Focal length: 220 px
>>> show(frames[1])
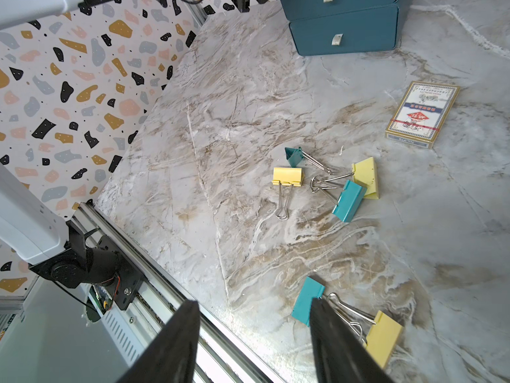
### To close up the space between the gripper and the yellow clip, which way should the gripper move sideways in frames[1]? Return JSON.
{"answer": "right"}

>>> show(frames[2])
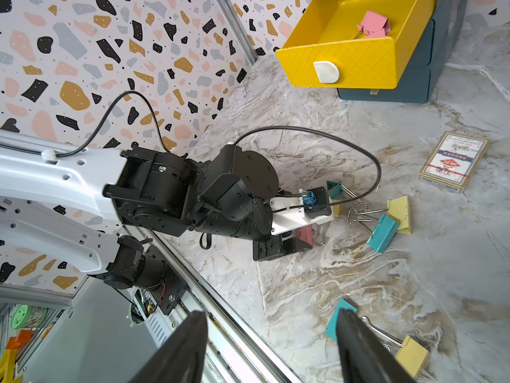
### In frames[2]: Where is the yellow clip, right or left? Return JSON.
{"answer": "right"}

